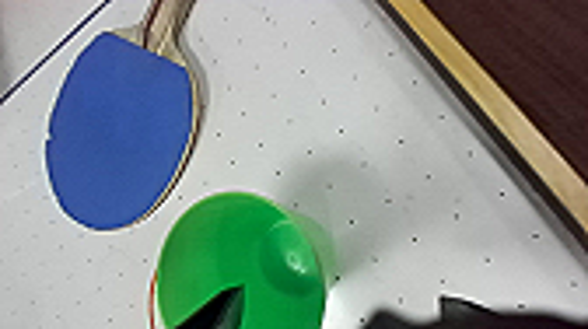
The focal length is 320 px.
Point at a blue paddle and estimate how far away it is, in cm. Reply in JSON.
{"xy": [124, 117], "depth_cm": 22.3}
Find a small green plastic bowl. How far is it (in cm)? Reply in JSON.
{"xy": [278, 250], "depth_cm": 17.5}
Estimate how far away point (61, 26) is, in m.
0.28
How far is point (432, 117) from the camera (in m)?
0.16
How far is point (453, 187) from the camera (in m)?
0.15
